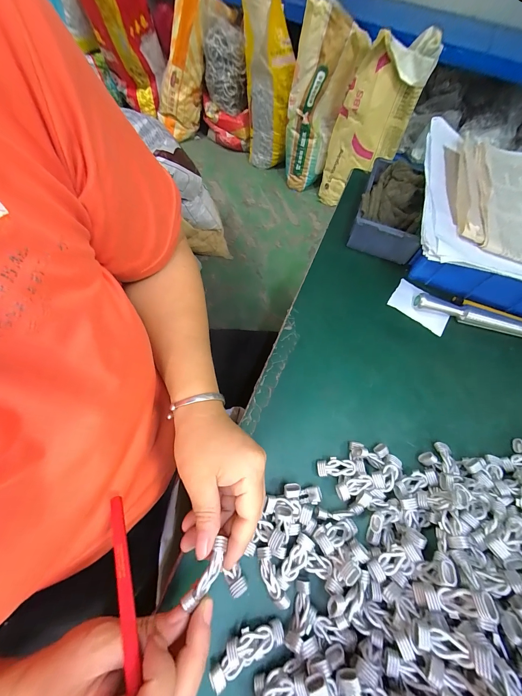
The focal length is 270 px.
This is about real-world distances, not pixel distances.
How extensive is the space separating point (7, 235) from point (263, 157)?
191.5cm

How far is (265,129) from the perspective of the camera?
63.42 inches

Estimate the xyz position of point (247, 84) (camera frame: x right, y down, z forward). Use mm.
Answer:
(-78, -1560, 1577)

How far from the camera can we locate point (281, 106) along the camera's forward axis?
144.2 centimetres

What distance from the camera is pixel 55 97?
0.119 metres

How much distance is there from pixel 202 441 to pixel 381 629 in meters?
0.203

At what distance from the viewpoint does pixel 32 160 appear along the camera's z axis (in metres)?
0.116

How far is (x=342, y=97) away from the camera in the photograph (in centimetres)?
108.6

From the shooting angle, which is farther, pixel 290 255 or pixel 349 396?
pixel 290 255

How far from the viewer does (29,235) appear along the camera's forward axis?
0.123 metres

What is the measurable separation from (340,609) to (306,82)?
1648 millimetres

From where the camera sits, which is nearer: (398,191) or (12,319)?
(12,319)

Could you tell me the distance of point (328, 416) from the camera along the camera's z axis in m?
0.294

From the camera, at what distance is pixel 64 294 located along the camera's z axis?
0.143m

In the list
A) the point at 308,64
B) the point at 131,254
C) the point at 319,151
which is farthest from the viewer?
the point at 319,151

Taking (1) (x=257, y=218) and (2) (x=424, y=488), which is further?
(1) (x=257, y=218)

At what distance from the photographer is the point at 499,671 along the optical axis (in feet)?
0.569

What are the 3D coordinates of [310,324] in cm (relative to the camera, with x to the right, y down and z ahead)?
(6.4, -3.1, 34.2)

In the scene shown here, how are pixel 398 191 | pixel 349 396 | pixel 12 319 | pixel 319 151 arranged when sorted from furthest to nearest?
pixel 319 151
pixel 398 191
pixel 349 396
pixel 12 319

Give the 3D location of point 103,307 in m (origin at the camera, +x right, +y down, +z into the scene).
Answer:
(-0.104, -0.027, 0.177)

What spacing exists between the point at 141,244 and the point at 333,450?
26.6 centimetres

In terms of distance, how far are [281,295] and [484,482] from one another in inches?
40.49

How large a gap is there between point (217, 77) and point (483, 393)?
251.4 centimetres
